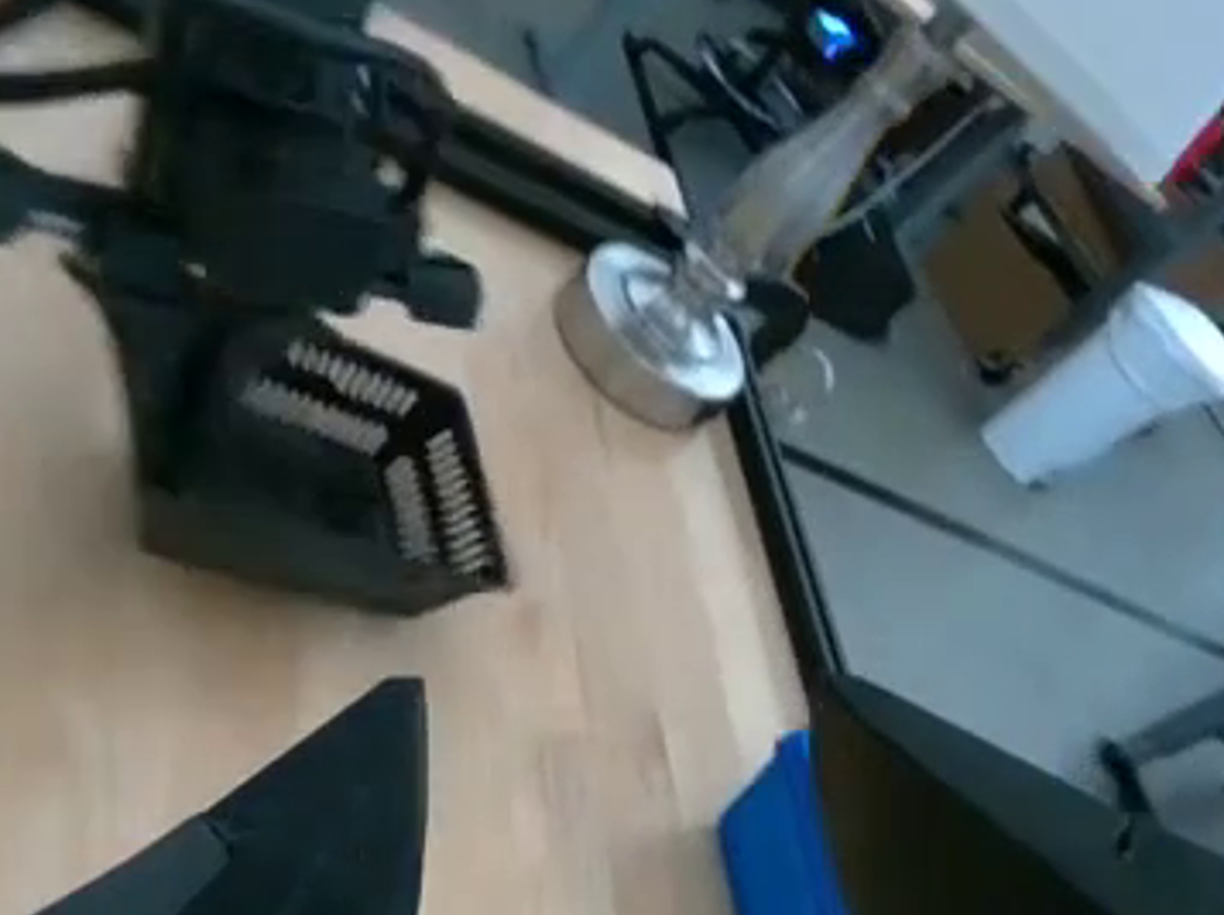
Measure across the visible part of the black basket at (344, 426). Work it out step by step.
True size: about 10.5 cm
Edges: (311, 591), (370, 351)
Size in the image = sqrt((370 - 311)^2 + (591 - 351)^2) = 247 px
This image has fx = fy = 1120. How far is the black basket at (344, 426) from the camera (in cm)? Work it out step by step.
Depth = focal length * true size / size in the image = 1120 * 10.5 / 247 = 47.6 cm
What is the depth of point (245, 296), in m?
0.30
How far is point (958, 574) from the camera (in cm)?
267.6
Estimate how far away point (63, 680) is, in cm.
37.4
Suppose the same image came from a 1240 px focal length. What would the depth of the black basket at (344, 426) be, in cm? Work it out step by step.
Depth = focal length * true size / size in the image = 1240 * 10.5 / 247 = 52.7 cm
